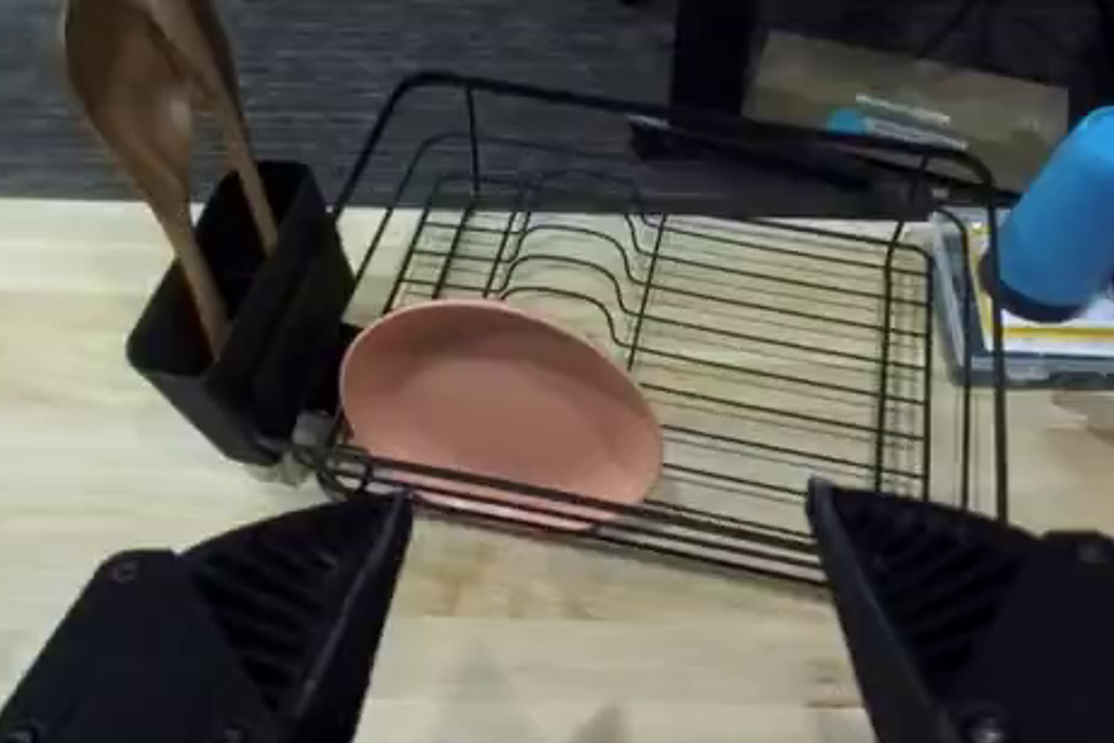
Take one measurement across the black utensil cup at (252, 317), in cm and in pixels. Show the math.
True size ≈ 15.1 cm
Edge pixels: (190, 424), (322, 199)
Size in pixels = sqrt((322 - 190)^2 + (424 - 199)^2) = 261 px
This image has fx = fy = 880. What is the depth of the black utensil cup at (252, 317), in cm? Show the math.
Depth = focal length * true size / size in pixels = 880 * 15.1 / 261 = 50.9 cm
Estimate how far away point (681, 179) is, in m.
1.878
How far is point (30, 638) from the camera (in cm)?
50.1
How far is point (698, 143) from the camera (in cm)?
192.3
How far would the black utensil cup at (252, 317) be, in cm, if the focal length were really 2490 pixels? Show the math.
Depth = focal length * true size / size in pixels = 2490 * 15.1 / 261 = 144.1 cm
